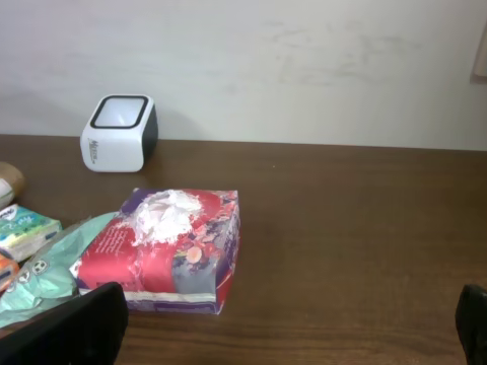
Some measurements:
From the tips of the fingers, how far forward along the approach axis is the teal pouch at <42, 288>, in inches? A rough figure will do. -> 5 inches along the approach axis.
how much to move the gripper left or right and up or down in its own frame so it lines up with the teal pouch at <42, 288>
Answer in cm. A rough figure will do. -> It's 20 centimetres left and 12 centimetres down.
